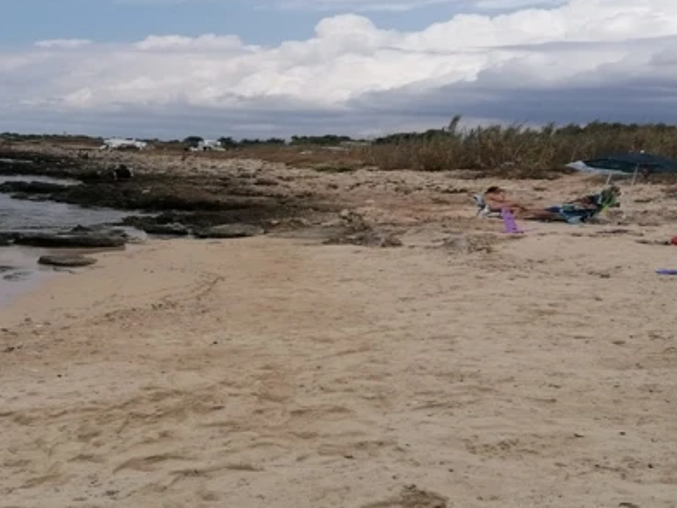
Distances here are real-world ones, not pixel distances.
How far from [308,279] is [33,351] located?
14.9 ft

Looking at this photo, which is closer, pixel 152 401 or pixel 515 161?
pixel 152 401

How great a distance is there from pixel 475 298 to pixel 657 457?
4.62 meters

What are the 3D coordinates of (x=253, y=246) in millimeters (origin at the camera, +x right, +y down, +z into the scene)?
(-1521, -135, 16066)

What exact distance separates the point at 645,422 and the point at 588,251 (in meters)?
8.25

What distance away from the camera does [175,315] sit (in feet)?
30.2

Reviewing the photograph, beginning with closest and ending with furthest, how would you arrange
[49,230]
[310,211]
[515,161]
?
[49,230]
[310,211]
[515,161]

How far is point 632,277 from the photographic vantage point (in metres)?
10.6

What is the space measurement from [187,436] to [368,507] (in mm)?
1351

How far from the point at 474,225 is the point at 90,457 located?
13659 mm

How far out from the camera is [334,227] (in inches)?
728

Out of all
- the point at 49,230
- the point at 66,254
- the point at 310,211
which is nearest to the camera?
the point at 66,254

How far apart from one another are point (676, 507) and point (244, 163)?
49.1 metres

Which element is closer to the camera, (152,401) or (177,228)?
(152,401)

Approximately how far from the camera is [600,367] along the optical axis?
641 centimetres

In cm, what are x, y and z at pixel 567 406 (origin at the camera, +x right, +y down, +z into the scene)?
(129, 88, 550)

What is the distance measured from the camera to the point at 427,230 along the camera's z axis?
17083 mm

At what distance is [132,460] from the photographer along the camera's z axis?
4627 millimetres

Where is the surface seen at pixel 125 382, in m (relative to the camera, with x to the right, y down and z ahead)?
(-1.48, 0.90, 6.21)

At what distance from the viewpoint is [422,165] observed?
121 ft

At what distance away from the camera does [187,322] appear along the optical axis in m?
8.73

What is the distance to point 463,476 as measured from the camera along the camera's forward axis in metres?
4.42

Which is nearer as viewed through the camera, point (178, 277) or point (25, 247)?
point (178, 277)
